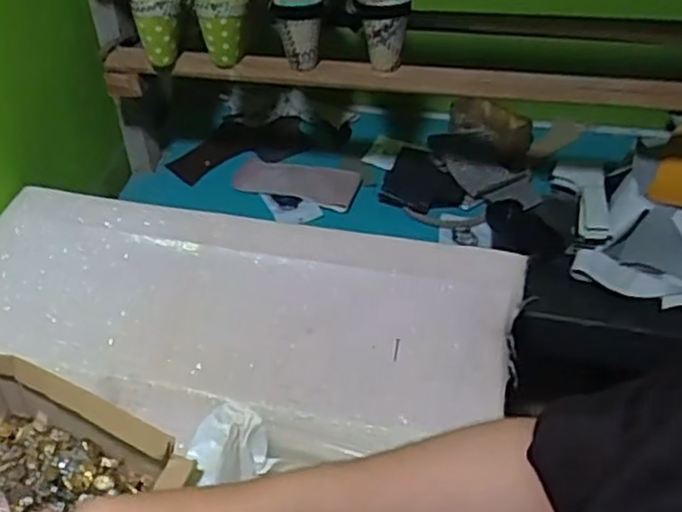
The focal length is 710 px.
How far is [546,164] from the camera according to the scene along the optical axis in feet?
3.45

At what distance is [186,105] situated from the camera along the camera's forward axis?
1253 millimetres

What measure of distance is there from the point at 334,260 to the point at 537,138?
0.52 m

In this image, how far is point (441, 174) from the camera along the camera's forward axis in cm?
105.0

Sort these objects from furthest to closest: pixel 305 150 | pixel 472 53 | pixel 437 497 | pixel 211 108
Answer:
pixel 211 108 → pixel 305 150 → pixel 472 53 → pixel 437 497

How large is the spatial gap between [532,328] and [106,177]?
0.62 m

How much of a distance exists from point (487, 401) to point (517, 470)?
30.3 centimetres

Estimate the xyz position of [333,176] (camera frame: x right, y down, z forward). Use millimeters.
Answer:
(-13, -122, 1088)

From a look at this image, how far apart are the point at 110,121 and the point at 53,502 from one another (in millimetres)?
593

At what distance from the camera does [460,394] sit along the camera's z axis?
69.6 centimetres

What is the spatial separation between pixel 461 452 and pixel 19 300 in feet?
1.77

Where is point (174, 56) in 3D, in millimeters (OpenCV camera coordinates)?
(-202, -242, 835)

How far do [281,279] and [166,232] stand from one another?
0.502 ft

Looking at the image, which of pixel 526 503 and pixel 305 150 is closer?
pixel 526 503

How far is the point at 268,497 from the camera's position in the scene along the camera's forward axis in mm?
345

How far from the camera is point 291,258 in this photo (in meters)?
0.78

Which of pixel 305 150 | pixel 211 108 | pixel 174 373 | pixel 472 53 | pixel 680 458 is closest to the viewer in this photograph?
pixel 680 458

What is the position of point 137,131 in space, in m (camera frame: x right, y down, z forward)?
(-0.301, -0.185, 1.015)

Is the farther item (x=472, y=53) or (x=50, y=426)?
(x=472, y=53)

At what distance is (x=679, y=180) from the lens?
0.93 m

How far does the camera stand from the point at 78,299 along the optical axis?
29.59 inches

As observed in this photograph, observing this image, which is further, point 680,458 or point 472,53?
point 472,53

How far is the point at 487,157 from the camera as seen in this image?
1.10 m
